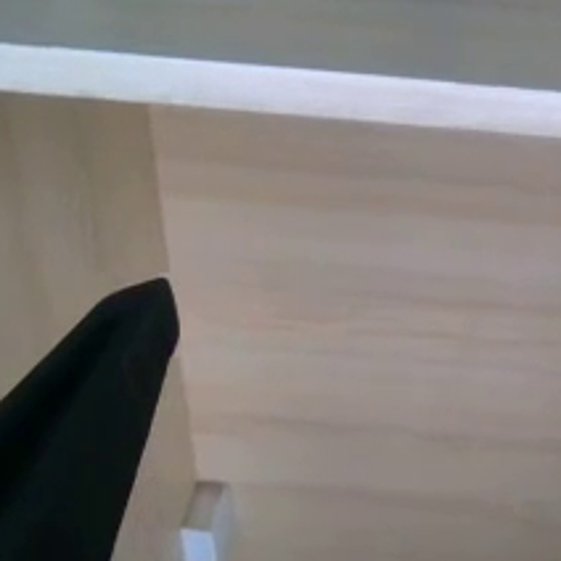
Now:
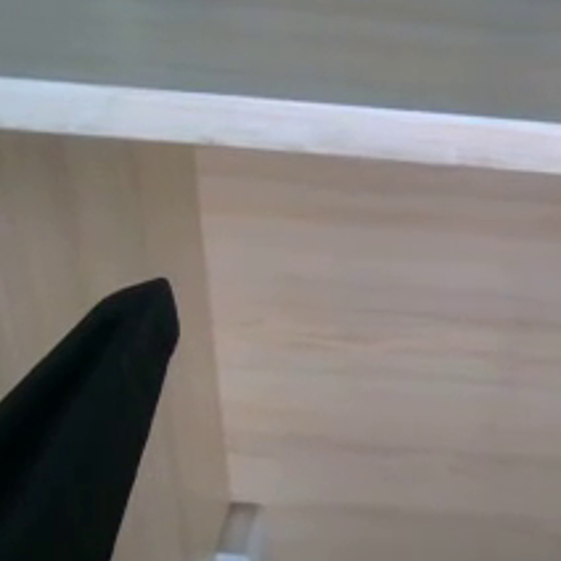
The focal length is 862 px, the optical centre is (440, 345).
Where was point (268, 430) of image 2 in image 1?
[231, 408]
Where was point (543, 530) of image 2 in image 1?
[501, 510]
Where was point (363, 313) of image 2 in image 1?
[319, 293]
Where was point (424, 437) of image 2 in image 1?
[382, 417]
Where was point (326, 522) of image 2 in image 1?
[290, 501]
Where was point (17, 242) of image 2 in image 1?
out of view
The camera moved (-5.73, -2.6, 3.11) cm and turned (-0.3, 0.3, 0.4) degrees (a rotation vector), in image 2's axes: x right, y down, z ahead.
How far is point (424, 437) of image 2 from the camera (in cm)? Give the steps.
Same point in image 1: (382, 417)
Lens distortion: small
Corrected for the turn = (382, 417) rotated by (0.3, -0.3, -0.4) degrees = (378, 413)
Disparity in x = 378 - 424 = -46 px
Pixels from centre = 378 - 440 = -62 px
Depth = (focal length * move right - pixels from centre * move ahead) / disparity = (862 * (-5.73) - (-62) * 3.11) / (-46) = (-4939.26 - (-192.82)) / (-46) = -4746.44 / (-46) = 103.2 cm
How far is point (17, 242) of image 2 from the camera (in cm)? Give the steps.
Same point in image 1: out of view, so can't triangulate
Depth by eye ~ 48.6 cm
